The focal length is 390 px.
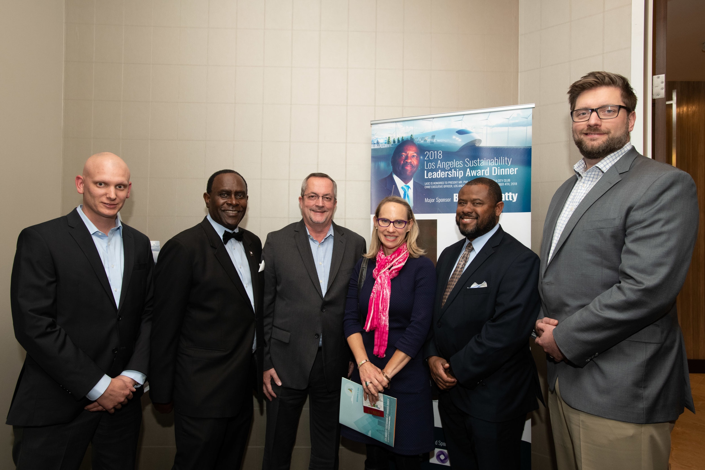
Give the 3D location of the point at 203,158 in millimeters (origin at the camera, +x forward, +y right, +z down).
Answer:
(3537, -1371, -705)

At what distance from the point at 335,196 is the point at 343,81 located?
1451 millimetres

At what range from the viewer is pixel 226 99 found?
3.55 m

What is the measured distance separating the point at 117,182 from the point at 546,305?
2.40m

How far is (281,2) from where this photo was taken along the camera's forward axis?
3559 millimetres

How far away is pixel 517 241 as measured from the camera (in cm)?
228

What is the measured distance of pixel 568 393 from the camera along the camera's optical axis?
1844 mm

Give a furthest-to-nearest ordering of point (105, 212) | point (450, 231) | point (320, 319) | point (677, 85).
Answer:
1. point (677, 85)
2. point (450, 231)
3. point (320, 319)
4. point (105, 212)

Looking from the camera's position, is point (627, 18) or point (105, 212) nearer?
point (105, 212)

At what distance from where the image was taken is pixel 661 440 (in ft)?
5.50

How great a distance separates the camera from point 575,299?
5.90ft

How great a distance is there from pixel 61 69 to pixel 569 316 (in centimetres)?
440

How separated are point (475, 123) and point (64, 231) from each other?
9.37 ft

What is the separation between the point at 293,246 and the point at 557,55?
9.32 ft

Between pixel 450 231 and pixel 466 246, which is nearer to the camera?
pixel 466 246

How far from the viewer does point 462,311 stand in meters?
2.19

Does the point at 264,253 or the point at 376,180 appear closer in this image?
the point at 264,253

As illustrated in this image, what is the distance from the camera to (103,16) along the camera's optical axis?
349cm

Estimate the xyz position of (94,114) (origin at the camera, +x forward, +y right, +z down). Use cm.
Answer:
(349, -234, -110)

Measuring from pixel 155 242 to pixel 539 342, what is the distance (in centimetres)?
259

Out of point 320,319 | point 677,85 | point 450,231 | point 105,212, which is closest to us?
point 105,212

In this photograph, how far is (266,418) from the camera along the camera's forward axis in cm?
331

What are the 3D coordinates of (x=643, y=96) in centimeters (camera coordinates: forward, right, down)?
(262, 198, -94)
